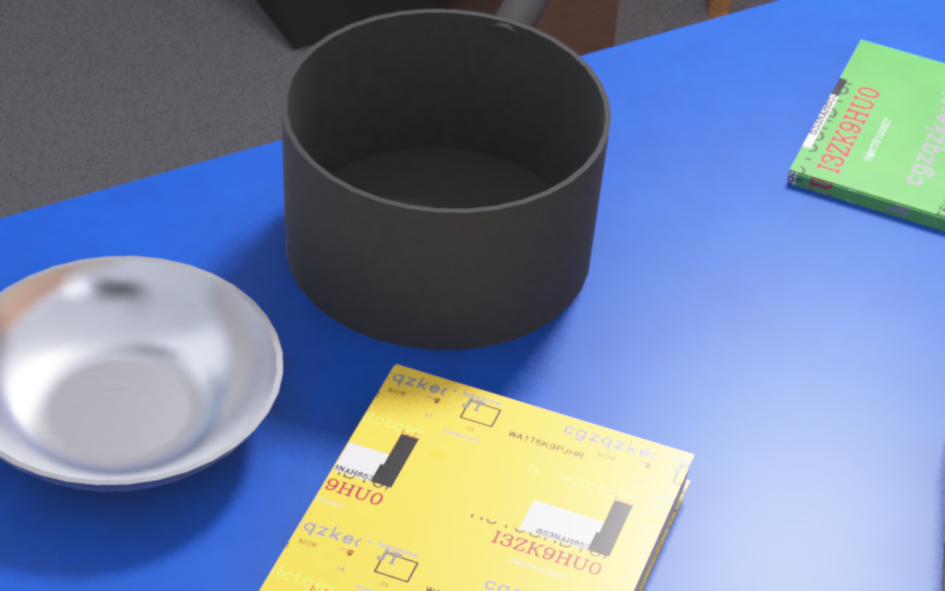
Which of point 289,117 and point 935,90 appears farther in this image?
point 935,90

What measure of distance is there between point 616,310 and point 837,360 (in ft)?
0.387

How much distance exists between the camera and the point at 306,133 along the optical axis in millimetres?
1351

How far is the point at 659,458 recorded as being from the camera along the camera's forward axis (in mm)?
1222

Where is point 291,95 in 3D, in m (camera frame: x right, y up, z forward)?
(-0.094, 0.104, 1.309)

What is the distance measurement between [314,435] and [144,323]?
0.112 m

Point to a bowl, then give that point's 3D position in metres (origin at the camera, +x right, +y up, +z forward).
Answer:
(130, 371), at (-0.172, -0.038, 1.270)

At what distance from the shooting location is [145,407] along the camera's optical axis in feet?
4.107

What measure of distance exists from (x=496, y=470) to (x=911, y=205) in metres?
0.323

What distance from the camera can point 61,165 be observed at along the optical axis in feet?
9.286

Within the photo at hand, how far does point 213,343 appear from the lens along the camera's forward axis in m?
1.276

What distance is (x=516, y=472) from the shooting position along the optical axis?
3.971 feet

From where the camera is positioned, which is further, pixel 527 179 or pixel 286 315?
pixel 527 179

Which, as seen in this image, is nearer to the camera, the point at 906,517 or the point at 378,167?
the point at 906,517

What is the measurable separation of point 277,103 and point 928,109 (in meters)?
1.561

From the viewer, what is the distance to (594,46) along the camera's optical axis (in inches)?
115.02

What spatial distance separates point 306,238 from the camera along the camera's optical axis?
4.251 feet

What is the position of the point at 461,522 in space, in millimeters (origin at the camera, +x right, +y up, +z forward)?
(-5, -107, 1184)
